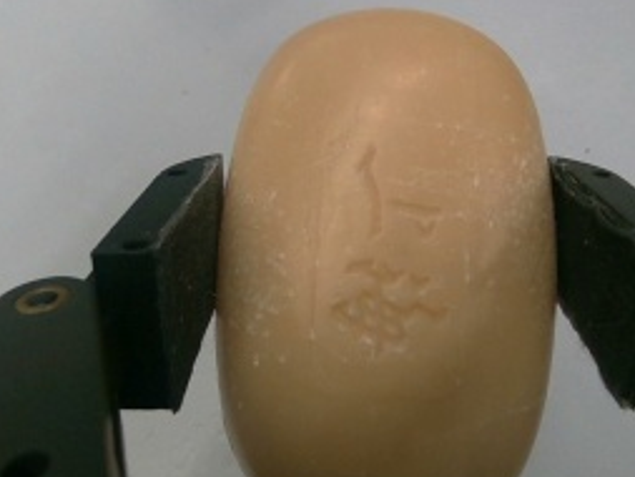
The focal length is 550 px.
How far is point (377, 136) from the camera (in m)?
0.09
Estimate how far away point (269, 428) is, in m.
0.08
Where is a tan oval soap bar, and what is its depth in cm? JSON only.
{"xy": [387, 300], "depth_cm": 8.2}
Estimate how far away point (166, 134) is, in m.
0.20
